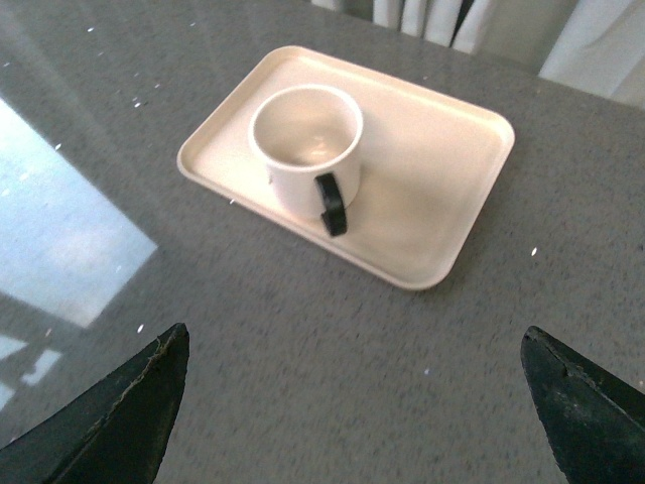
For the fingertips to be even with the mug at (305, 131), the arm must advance 11.2 in.
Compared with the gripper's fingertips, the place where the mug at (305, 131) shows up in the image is higher.
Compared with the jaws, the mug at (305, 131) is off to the left.
